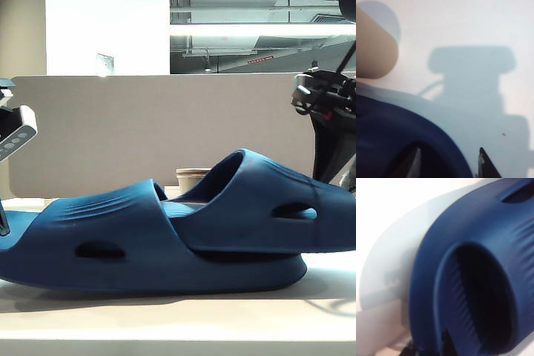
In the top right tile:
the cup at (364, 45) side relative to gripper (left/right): left
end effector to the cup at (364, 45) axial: 58 millimeters
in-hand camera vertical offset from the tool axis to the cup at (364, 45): up by 36 millimeters
